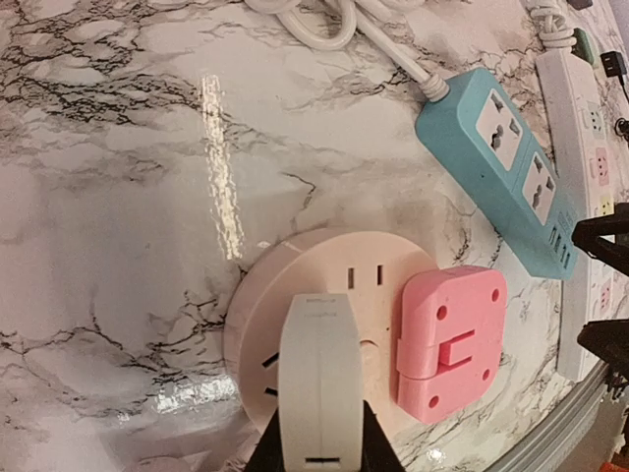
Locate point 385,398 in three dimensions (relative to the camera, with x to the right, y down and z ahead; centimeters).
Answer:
(2.7, 6.6, 12.8)

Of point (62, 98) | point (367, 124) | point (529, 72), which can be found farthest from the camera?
point (529, 72)

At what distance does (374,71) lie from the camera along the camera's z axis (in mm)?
153

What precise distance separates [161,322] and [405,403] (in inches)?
4.14

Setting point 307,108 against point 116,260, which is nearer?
point 116,260

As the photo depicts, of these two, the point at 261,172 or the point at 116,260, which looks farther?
the point at 261,172

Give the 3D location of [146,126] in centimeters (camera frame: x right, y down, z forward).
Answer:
(-6.9, -4.6, 11.4)

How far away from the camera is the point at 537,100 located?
21.6 cm

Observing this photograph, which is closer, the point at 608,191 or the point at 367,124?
the point at 367,124

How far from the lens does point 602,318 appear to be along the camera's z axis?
0.778ft

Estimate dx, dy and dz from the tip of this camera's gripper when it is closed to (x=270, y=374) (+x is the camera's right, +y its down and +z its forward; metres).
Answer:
(-0.018, -0.008, 0.013)

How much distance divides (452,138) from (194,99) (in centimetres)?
11.9

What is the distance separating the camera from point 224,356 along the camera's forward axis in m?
0.13

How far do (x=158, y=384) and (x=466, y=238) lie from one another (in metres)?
0.18

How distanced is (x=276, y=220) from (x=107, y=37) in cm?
11.2

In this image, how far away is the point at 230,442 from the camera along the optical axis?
13.4cm

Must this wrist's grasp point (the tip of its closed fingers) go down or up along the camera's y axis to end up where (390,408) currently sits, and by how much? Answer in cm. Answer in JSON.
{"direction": "down", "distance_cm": 1.9}

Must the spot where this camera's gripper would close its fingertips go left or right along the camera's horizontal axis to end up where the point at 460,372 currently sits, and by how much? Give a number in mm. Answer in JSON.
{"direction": "right", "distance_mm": 58}

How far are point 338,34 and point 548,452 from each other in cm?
46.3

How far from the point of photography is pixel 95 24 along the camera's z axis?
0.10 m

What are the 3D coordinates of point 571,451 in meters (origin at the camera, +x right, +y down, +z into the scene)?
(0.363, 0.303, 0.319)

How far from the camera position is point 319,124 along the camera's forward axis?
0.14 m

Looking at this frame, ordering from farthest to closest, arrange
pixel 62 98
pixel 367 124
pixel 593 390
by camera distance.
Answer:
pixel 593 390 > pixel 367 124 > pixel 62 98

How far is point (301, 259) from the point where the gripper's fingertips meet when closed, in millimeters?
52

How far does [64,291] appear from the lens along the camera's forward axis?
4.09 inches

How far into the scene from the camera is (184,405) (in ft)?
0.41
